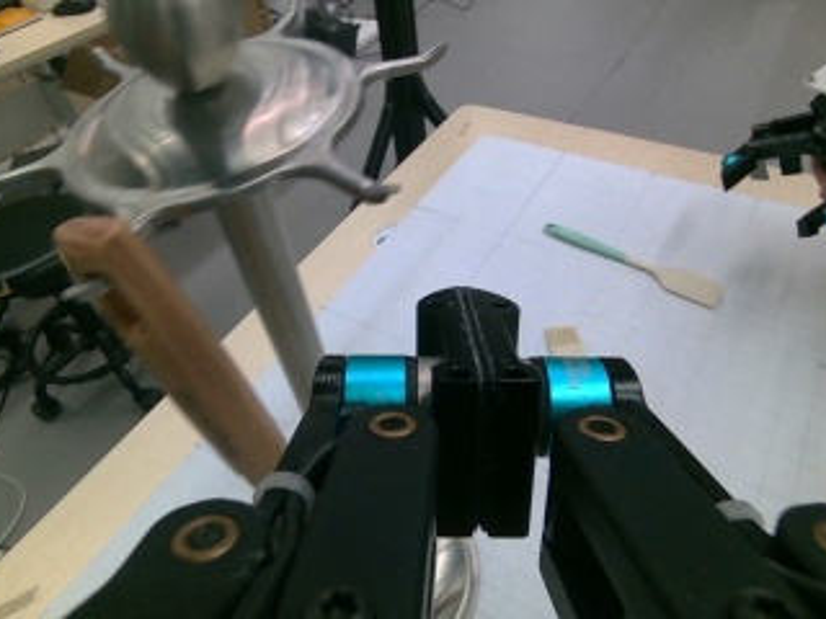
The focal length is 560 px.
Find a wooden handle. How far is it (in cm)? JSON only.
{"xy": [148, 308], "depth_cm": 12.8}
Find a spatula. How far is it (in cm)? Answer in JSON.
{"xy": [682, 282], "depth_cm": 60.7}
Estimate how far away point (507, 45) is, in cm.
240.1
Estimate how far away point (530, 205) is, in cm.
72.2
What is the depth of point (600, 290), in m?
0.61
